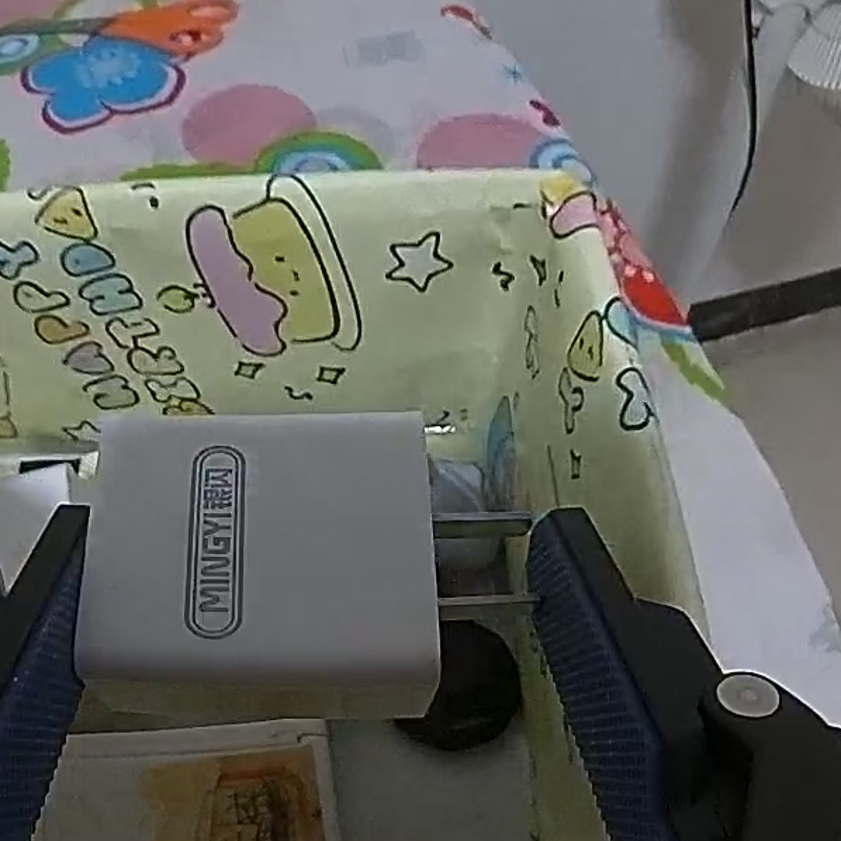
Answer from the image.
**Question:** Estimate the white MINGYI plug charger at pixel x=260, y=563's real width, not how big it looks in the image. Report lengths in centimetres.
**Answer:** 4.4 centimetres

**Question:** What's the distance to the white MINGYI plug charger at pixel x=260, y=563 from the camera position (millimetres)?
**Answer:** 104 millimetres

